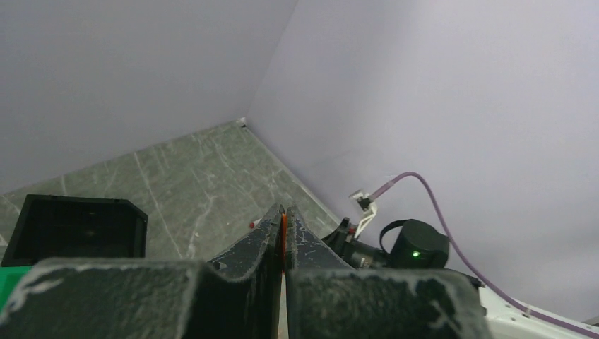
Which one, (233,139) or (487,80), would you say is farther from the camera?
(233,139)

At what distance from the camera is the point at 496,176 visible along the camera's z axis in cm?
64.7

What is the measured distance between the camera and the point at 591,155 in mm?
549

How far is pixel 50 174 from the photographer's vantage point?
581 mm

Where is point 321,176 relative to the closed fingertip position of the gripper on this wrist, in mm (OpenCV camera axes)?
(75, -1, 761)

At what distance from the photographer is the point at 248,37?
0.728m

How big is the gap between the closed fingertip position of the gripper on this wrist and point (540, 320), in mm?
463

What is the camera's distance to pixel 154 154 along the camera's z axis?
28.86 inches

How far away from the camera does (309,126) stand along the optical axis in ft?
2.858

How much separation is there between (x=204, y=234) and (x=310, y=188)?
387 millimetres

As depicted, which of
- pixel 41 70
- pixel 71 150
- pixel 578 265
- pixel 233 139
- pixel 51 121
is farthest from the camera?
pixel 233 139

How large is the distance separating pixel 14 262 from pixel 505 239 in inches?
35.38

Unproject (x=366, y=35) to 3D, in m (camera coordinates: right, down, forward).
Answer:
(0.154, -0.310, 0.694)

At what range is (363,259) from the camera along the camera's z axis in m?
0.472

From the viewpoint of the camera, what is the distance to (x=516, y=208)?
0.647 m

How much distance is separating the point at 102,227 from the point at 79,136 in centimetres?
17.7

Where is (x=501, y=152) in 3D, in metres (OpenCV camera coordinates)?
(0.420, -0.038, 0.625)

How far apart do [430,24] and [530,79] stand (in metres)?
0.214

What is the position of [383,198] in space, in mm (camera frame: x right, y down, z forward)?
(228, 71, 817)

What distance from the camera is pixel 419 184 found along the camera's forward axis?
749 millimetres

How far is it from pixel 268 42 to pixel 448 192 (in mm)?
586

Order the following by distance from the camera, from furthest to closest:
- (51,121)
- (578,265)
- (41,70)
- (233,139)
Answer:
(233,139)
(578,265)
(51,121)
(41,70)

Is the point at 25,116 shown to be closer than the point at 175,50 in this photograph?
Yes

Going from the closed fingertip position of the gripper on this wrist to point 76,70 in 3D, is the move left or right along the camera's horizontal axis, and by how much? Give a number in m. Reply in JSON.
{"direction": "left", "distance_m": 0.348}

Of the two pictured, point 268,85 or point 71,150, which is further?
point 268,85

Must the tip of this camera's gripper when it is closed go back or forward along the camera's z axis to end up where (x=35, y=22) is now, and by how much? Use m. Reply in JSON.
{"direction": "forward", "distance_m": 0.249}

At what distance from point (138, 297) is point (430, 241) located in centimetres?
44.2
